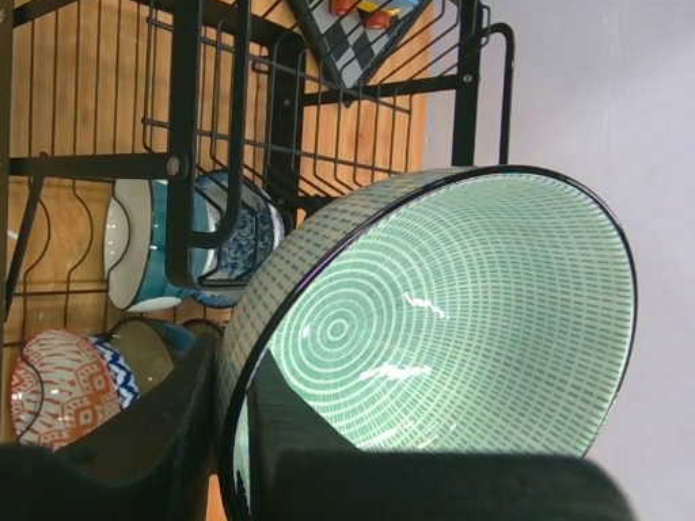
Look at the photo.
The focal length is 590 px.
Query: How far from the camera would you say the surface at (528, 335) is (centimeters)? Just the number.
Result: 18
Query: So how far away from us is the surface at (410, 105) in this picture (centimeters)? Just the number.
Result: 83
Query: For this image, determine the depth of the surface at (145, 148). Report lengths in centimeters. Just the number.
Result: 50
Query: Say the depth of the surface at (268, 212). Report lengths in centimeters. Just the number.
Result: 47
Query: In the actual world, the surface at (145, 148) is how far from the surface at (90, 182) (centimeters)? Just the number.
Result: 7
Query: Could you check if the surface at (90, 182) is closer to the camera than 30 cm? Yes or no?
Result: no
